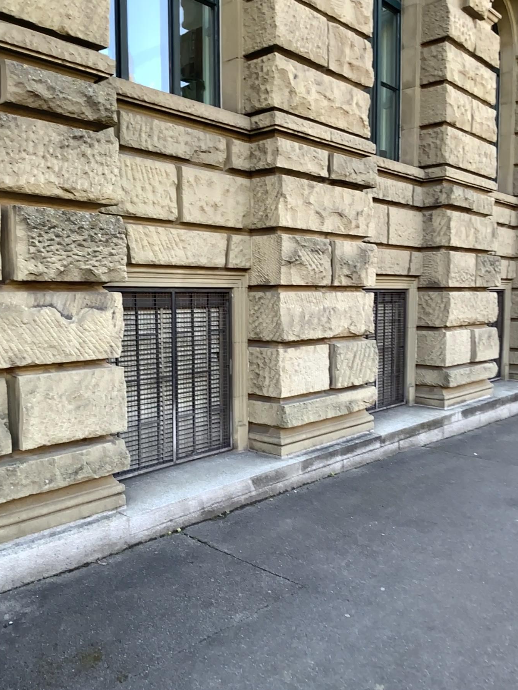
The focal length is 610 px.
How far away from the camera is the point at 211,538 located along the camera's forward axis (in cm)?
426

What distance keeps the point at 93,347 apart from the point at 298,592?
6.47 feet

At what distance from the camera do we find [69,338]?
12.6ft

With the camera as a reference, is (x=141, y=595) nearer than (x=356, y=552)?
Yes

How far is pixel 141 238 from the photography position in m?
4.61

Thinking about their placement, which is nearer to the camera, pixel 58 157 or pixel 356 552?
pixel 58 157

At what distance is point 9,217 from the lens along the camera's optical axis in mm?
3577

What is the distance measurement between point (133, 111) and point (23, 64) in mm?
1075

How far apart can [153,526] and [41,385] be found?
126cm

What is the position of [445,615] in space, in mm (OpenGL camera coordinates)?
(1000, -1455, -3291)

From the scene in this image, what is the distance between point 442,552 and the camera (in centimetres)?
410

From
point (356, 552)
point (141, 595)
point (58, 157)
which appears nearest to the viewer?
point (141, 595)

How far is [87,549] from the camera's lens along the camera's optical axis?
3846 millimetres

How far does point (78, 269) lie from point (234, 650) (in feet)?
7.71

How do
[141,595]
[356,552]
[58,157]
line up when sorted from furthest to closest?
[356,552], [58,157], [141,595]

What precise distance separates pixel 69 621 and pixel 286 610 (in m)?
1.14

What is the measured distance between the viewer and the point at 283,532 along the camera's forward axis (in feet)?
14.5

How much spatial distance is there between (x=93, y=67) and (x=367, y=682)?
3775mm

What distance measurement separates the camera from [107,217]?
402cm

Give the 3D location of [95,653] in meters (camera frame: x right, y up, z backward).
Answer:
(-0.77, -1.46, -2.90)

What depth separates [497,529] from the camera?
4.49m

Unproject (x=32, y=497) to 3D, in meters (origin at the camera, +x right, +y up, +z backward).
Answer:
(-1.37, -0.93, -3.71)
